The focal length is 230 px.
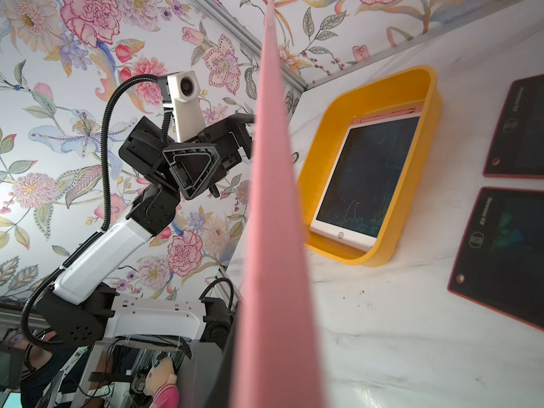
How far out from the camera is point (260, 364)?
7.2 cm

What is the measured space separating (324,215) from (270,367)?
49.8 centimetres

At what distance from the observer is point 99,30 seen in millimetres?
578

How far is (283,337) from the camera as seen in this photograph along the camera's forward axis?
0.113 meters

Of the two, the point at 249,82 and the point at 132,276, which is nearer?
the point at 132,276

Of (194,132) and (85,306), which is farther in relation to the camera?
(85,306)

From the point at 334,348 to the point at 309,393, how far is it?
40.9cm

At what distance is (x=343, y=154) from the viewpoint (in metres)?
0.578

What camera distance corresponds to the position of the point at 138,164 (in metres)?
0.310

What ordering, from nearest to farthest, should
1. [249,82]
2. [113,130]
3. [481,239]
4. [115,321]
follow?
1. [481,239]
2. [115,321]
3. [113,130]
4. [249,82]

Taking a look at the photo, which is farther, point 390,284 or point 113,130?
point 113,130

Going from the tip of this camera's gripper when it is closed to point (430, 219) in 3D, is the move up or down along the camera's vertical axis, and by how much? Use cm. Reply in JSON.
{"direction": "up", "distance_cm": 2.6}

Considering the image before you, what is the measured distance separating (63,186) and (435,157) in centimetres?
89.7

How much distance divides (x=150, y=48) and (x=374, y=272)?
81.3 centimetres

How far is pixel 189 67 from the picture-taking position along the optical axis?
2.342ft

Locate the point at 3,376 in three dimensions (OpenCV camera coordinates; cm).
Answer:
(-71.5, 43.0, 54.9)

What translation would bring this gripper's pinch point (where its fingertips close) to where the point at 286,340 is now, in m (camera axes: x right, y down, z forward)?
(0.016, 0.013, 0.016)

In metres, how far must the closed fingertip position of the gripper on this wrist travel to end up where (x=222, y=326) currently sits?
0.478

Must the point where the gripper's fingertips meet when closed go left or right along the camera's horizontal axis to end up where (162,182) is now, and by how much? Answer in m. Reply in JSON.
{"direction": "left", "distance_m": 0.162}

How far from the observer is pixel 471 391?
0.290m

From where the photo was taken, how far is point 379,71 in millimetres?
601

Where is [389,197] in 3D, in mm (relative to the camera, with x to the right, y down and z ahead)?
(213, -12, 447)

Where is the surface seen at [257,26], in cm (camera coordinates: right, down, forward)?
(-5.0, -54.3, 72.5)

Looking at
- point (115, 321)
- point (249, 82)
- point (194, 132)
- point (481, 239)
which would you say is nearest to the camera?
point (194, 132)

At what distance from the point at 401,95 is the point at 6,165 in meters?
0.968

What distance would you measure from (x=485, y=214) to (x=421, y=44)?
1.295 ft

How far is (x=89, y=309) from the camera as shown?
35.3cm
